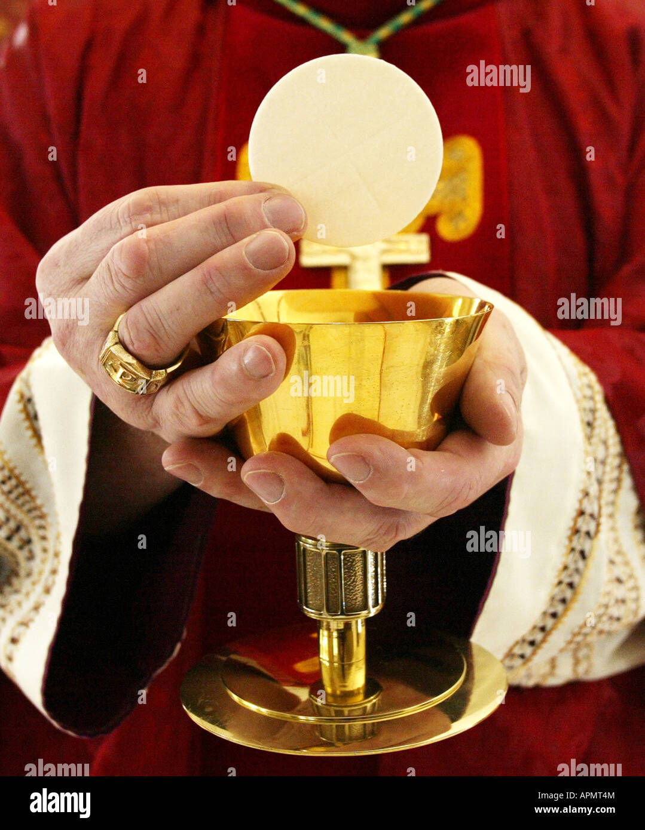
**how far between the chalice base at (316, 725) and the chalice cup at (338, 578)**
56 mm

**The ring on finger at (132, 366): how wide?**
26 mm

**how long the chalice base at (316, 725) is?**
123 mm

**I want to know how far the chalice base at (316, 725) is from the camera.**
448 mm

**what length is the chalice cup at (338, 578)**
171 mm

